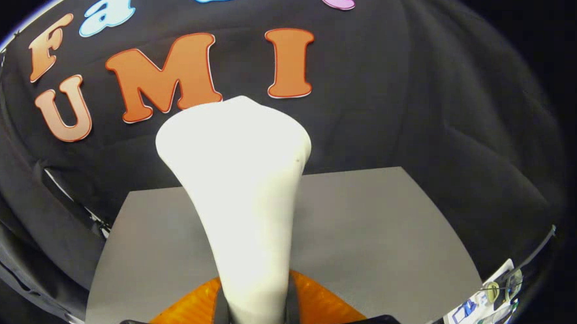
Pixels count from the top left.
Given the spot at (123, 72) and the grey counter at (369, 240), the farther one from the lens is the spot at (123, 72).
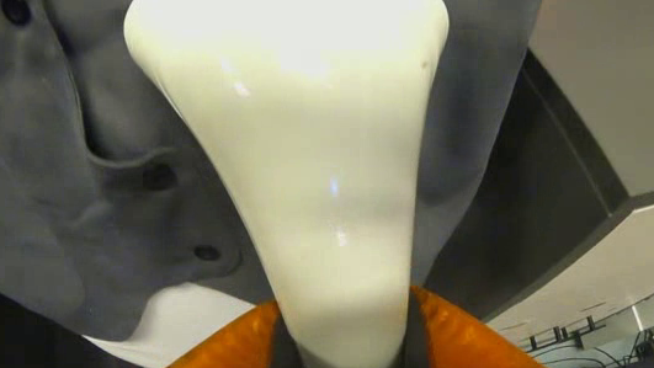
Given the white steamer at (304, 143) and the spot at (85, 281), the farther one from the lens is the spot at (85, 281).
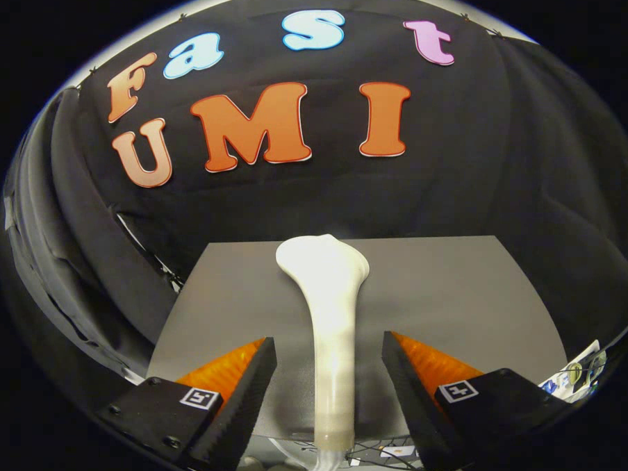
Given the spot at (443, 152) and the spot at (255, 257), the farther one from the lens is the spot at (443, 152).
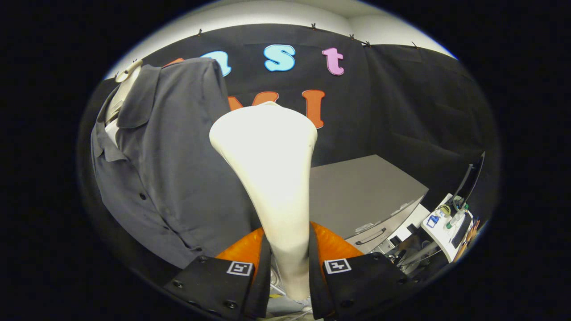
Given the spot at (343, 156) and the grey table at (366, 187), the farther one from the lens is the spot at (343, 156).
